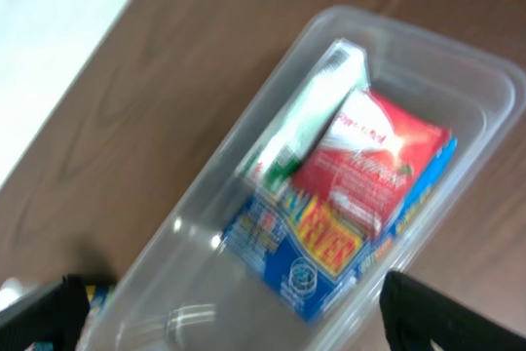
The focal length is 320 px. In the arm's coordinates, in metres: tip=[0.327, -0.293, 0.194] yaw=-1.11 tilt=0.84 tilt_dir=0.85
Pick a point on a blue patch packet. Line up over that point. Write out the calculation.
Blue patch packet: pixel (312, 256)
Spot straight below the gripper: (309, 281)
Error right in the picture: about 0.004 m
Error up in the picture: about 0.018 m
Picture right, in the arm's axes = (cos(yaw), sin(yaw)) = (cos(-1.11), sin(-1.11)) = (0.445, -0.896)
Picture up, in the arm's axes = (-sin(yaw), cos(yaw)) = (0.896, 0.445)
Move = error right * picture right + error up * picture up = 0.004 * (0.445, -0.896) + 0.018 * (0.896, 0.445) = (0.018, 0.004) m
Goal = tip + move = (0.327, -0.293) + (0.018, 0.004) = (0.345, -0.289) m
Length of the move = sqrt(0.018^2 + 0.004^2) = 0.018 m
Lined up before the move (within 0.02 m)? 0.018 < 0.02, so yes
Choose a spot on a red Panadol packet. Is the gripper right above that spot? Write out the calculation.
Red Panadol packet: pixel (367, 161)
Spot straight below the gripper: (309, 281)
Error right in the picture: about 0.049 m
Error up in the picture: about 0.077 m
Picture right, in the arm's axes = (cos(yaw), sin(yaw)) = (cos(-1.11), sin(-1.11)) = (0.445, -0.896)
Picture up, in the arm's axes = (-sin(yaw), cos(yaw)) = (0.896, 0.445)
Move = error right * picture right + error up * picture up = 0.049 * (0.445, -0.896) + 0.077 * (0.896, 0.445) = (0.091, -0.010) m
Goal = tip + move = (0.327, -0.293) + (0.091, -0.010) = (0.418, -0.303) m
Length of the move = sqrt(0.091^2 + (-0.010)^2) = 0.092 m
Lined up (within 0.02 m)? 0.092 >= 0.02, so no
